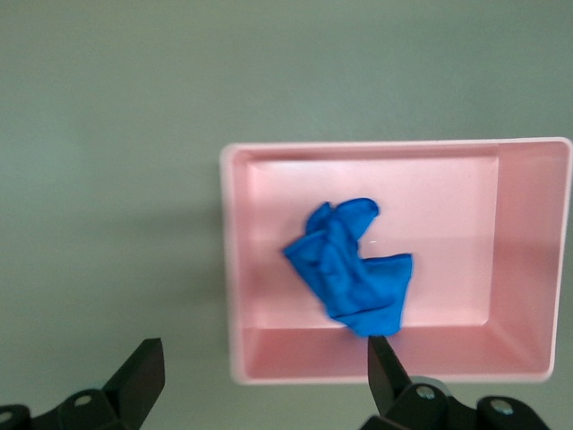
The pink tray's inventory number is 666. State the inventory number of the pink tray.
The pink tray's inventory number is 666.

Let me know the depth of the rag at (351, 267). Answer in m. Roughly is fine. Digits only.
0.40

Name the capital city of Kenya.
Nairobi

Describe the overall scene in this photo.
A crumpled blue cloth lies inside a pink rectangular tray on a plain grey-green surface. Two black gripper fingers reach in from the bottom edge of the view.

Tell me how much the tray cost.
The photo doesn't show what the tray cost, so I can't tell.

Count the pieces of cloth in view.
There is one piece of cloth.

